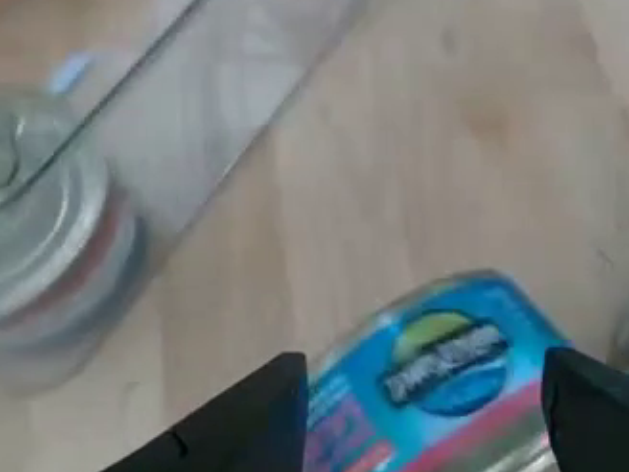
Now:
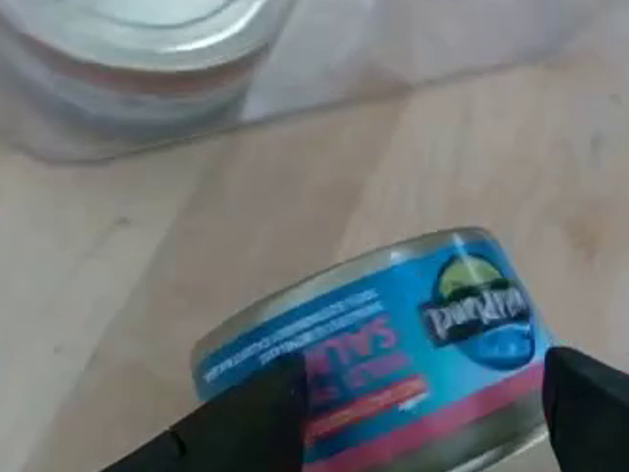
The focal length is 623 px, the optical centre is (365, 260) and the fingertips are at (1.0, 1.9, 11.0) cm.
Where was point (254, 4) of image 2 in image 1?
[83, 170]
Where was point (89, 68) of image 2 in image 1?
[19, 309]
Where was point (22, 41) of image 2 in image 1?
out of view
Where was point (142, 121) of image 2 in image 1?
[89, 309]
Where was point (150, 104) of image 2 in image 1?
[83, 296]
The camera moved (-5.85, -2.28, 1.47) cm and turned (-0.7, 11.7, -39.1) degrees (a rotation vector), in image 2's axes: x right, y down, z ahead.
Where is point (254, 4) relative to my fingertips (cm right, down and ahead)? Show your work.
In image 1: (83, 170)
Lens distortion: small
With the camera's turn undone = (83, 170) rotated by (0.7, -11.7, 39.1) degrees = (64, -67)
Parallax in x = 64 − 254 = -190 px
Pixels from centre = 64 − 365 = -301 px
Depth = (focal length × move right − pixels from centre × move ahead) ÷ parallax = (623 × (-5.85) − (-301) × 1.47) ÷ (-190) = (-3644.55 − (-442.47)) ÷ (-190) = -3202.08 ÷ (-190) = 16.9 cm
Right of the camera = (x − centre x) × depth ÷ focal length = (254 − 365) × 16.9 ÷ 623 = -3.0 cm
Down from the camera = (y − centre y) × depth ÷ focal length = (4 − 260) × 16.9 ÷ 623 = -6.9 cm
Offset = (right, down, depth) − fingertips = (-3.0, -6.9, 16.9) − (1.0, 1.9, 11.0) = (-4.0, -8.8, 5.9) cm
Between the fingers? no
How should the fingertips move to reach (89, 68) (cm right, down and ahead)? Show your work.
In image 1: (19, 309)
Lens distortion: small
With the camera's turn undone = (19, 309) rotated by (0.7, -11.7, 39.1) degrees = (-103, -1)
Parallax in x = -103 − 89 = -192 px
Pixels from centre = -103 − 365 = -468 px
Depth = (focal length × move right − pixels from centre × move ahead) ÷ parallax = (623 × (-5.85) − (-468) × 1.47) ÷ (-192) = (-3644.55 − (-687.96)) ÷ (-192) = -2956.59 ÷ (-192) = 15.4 cm
Right of the camera = (x − centre x) × depth ÷ focal length = (89 − 365) × 15.4 ÷ 623 = -6.8 cm
Down from the camera = (y − centre y) × depth ÷ focal length = (68 − 260) × 15.4 ÷ 623 = -4.7 cm
Offset = (right, down, depth) − fingertips = (-6.8, -4.7, 15.4) − (1.0, 1.9, 11.0) = (-7.8, -6.6, 4.4) cm
Between the fingers? no
